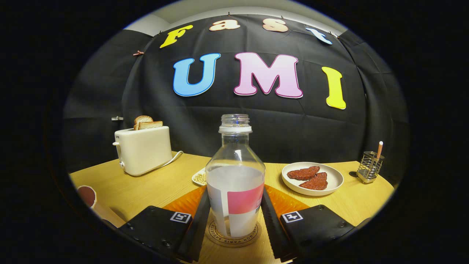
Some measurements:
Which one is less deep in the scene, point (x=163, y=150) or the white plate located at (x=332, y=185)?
The white plate located at (x=332, y=185)

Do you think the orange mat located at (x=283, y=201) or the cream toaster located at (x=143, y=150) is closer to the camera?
The orange mat

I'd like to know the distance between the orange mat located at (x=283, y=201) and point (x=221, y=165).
7 centimetres

